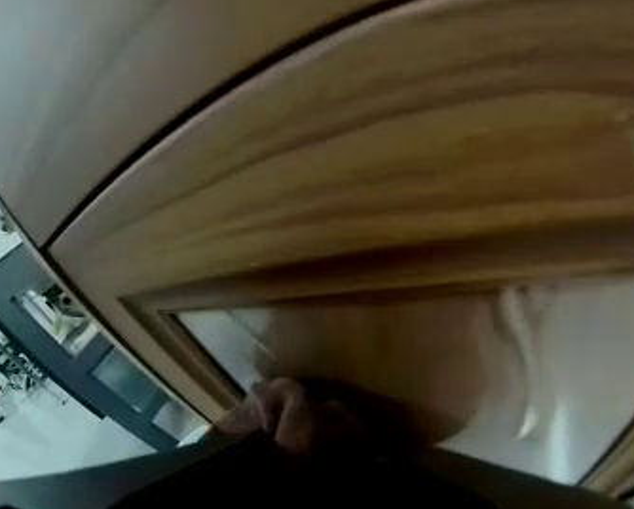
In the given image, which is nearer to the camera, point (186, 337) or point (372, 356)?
point (372, 356)

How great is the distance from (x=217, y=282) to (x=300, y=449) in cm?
6.5

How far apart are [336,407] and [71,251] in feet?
0.406

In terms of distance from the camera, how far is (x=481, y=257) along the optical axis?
0.163 ft

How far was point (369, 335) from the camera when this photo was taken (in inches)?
2.80

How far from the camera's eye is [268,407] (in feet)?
0.331

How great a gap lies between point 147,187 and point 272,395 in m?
0.086

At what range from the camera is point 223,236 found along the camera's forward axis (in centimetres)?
6.6

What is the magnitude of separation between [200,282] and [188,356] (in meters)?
0.052

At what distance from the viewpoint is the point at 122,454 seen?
761 millimetres

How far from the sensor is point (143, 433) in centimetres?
65.8

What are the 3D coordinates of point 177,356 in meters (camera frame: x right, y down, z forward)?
(-0.063, 0.045, 0.115)

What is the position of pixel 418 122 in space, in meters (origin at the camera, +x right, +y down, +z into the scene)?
(0.015, -0.020, 0.040)

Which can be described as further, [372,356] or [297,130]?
[372,356]

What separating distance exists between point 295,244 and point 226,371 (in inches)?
3.11

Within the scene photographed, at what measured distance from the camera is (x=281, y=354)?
104 mm

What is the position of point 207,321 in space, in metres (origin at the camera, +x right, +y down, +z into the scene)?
(-0.038, 0.023, 0.094)

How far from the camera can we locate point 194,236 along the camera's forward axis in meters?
0.069

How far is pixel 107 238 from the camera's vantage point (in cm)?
8.1

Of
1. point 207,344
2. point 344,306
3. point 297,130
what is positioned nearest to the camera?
point 297,130

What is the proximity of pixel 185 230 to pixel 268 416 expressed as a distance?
0.077 m

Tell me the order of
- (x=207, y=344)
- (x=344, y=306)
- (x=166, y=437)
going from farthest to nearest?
1. (x=166, y=437)
2. (x=207, y=344)
3. (x=344, y=306)

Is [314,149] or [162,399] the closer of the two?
[314,149]
